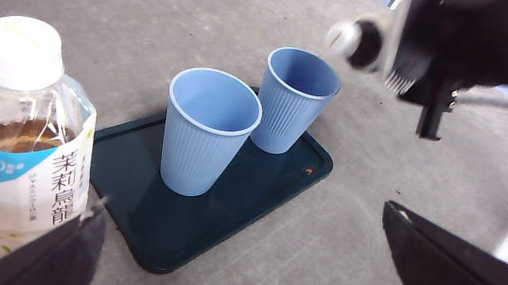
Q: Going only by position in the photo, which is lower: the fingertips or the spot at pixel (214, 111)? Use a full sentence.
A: In the photo, the fingertips appear lower than the spot at pixel (214, 111).
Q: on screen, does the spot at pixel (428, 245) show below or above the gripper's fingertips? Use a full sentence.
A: In the photo, the spot at pixel (428, 245) is below the gripper's fingertips.
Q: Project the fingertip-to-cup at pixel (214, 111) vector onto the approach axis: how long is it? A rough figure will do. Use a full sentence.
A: The axial distance from the jaws to the cup at pixel (214, 111) is 25 cm.
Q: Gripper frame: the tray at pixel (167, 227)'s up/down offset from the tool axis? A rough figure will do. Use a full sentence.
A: In the end effector frame, the vertical misalignment between the approach axis and the tray at pixel (167, 227) is 14 cm down.
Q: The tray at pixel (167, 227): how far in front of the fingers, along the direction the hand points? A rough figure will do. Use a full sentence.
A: The remaining forward travel before the fingers are even with the tray at pixel (167, 227) is 19 cm.
